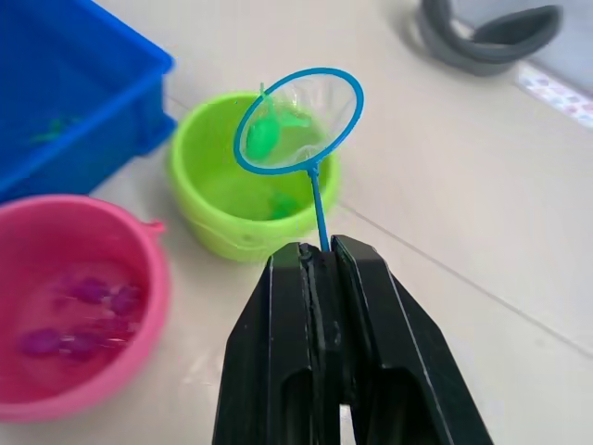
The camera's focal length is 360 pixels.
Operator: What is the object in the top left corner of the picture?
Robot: It is a blue plastic bin.
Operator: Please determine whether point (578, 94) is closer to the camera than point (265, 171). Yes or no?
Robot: no
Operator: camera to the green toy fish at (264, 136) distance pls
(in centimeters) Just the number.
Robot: 19.2
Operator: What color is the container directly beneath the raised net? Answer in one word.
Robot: Green
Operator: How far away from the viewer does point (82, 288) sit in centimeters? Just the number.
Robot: 22.8
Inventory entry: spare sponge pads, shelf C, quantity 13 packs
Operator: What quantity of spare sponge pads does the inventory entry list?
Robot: The entry lists 13 packs of spare sponge pads.
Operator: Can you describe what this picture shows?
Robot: A black gripper holds a small blue-rimmed net with a green toy in it over a green bucket, beside a pink bucket of purple toys and a blue bin on a pale floor.
